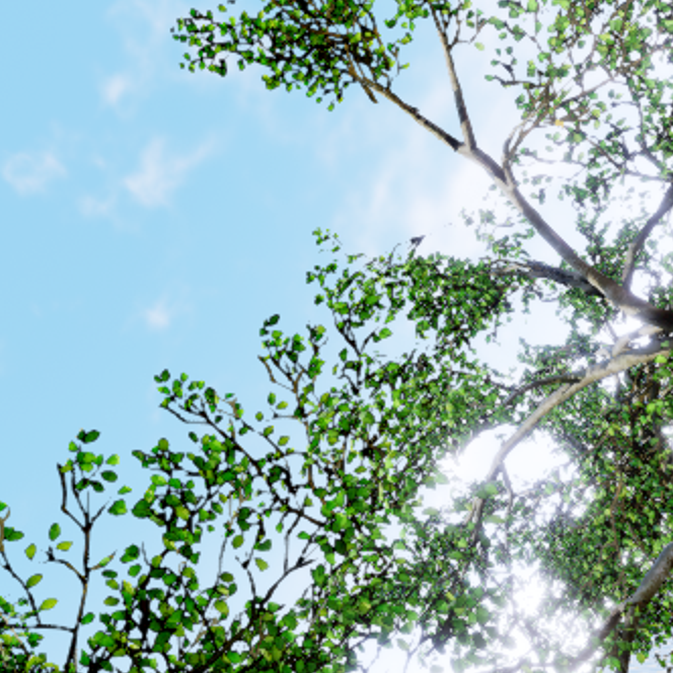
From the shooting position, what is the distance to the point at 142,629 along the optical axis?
4750 millimetres

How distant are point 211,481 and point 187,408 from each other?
2.31m

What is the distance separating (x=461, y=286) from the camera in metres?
11.1

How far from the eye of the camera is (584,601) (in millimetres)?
10857

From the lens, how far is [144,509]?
4837 mm

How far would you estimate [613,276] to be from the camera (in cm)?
1756

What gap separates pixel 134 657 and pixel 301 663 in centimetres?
130

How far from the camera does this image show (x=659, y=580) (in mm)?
9138

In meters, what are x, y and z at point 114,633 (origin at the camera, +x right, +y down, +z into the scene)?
(-1.76, 2.33, 4.83)

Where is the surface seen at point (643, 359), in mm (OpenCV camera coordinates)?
(4988, 429, 11682)

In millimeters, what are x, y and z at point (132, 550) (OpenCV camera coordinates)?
(-1554, 1614, 4657)

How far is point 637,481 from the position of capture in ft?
38.1

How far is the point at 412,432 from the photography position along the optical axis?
11.4 metres

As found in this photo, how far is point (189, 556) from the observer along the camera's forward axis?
4576 millimetres
